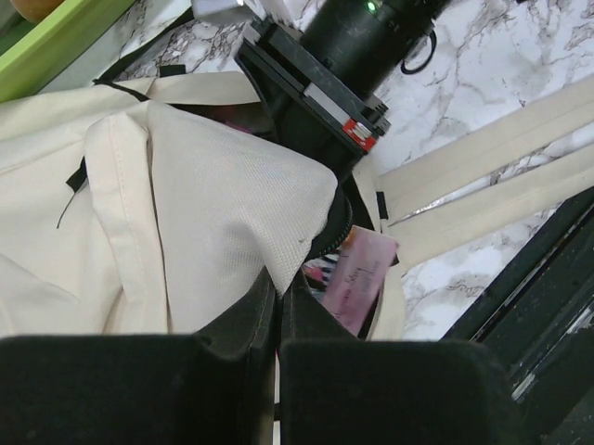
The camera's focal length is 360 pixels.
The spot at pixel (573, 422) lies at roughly 38.8 cm from the camera.
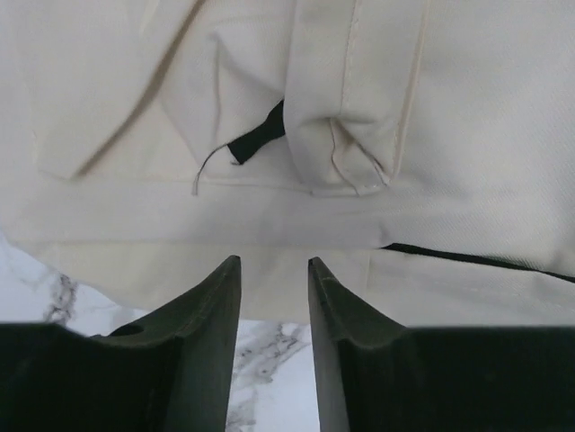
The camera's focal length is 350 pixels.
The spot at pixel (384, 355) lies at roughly 4.2 cm from the camera.
